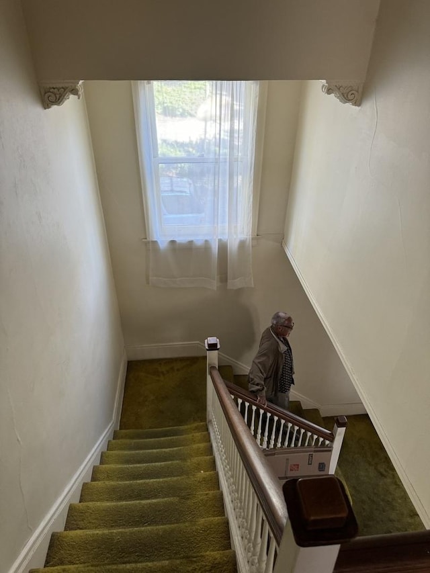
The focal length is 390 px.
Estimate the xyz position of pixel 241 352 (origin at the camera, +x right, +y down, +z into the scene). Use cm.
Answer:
(31, 76, 453)

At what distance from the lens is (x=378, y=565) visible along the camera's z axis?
0.71 meters

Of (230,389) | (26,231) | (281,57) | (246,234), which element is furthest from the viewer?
(246,234)

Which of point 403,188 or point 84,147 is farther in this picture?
point 84,147

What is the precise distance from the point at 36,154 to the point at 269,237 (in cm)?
239

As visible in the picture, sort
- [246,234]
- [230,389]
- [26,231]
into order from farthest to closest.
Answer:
[246,234], [230,389], [26,231]

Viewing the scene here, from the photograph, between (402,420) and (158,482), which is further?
(158,482)

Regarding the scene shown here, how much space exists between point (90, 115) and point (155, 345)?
8.00 ft

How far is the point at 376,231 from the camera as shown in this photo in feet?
6.46

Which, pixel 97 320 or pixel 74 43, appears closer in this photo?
pixel 74 43

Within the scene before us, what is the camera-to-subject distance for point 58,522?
199 centimetres

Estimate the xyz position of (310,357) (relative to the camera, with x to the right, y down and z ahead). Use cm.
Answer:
(112, 83, 459)

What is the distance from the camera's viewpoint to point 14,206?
5.16 feet

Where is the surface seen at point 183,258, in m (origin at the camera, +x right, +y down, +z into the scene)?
(-0.31, -0.27, 3.82)

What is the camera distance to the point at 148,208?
3.49 m

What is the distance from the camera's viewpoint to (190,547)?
1.81 m

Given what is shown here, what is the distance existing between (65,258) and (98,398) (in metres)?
1.23

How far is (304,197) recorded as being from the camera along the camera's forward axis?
3139mm

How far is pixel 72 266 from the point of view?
238 centimetres

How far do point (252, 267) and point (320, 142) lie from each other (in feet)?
4.93

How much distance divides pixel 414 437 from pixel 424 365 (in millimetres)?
322

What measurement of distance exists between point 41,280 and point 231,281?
2.30 meters

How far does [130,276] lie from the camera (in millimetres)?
3924
